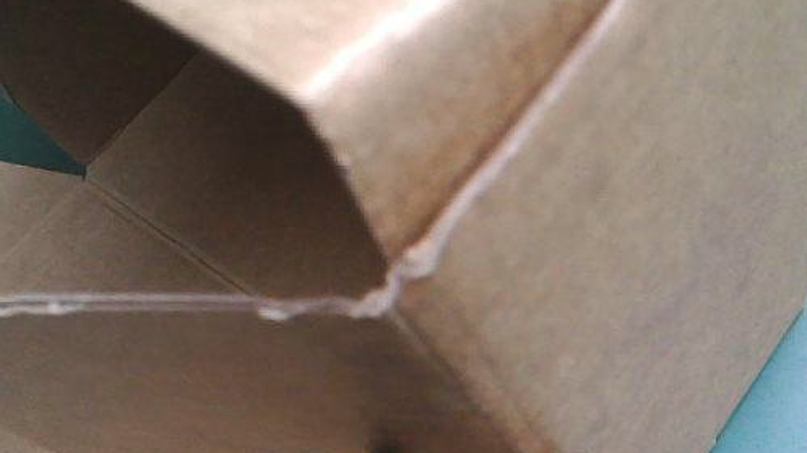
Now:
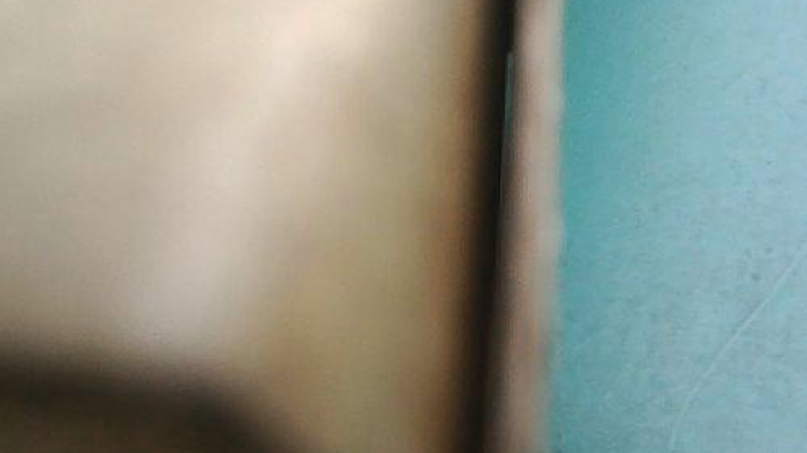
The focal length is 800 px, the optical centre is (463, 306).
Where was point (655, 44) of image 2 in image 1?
out of view
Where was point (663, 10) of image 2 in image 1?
out of view
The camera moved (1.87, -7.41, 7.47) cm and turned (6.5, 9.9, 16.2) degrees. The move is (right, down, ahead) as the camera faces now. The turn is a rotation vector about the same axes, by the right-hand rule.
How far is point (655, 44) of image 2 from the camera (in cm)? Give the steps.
Match in image 1: out of view, so can't triangulate
Depth by eye ≈ 26.6 cm
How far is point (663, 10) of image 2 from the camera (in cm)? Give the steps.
Match in image 1: out of view, so can't triangulate
Depth by eye ≈ 27.2 cm
